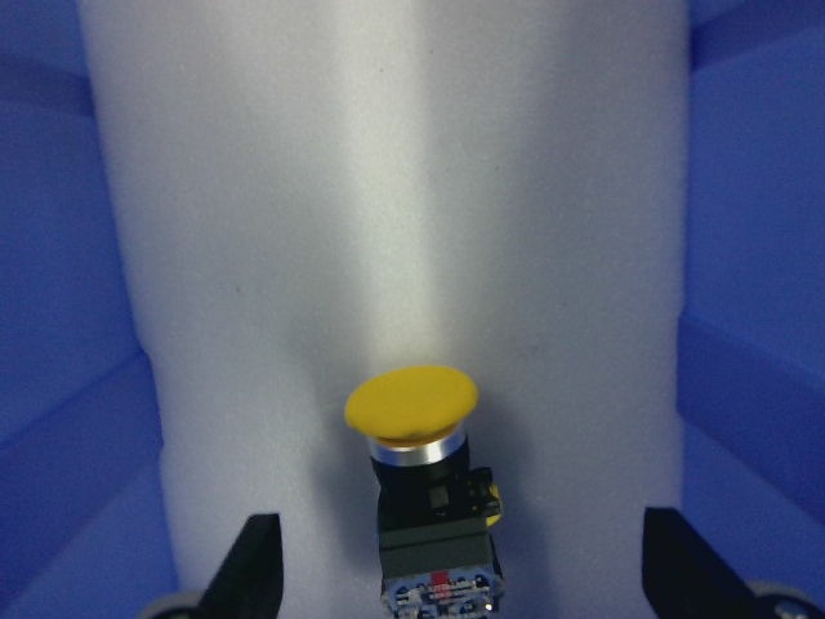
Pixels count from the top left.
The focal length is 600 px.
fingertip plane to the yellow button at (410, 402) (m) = 0.020
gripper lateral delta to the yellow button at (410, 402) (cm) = left by 1.3
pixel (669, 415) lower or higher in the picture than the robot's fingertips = higher
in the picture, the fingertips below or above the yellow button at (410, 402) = below
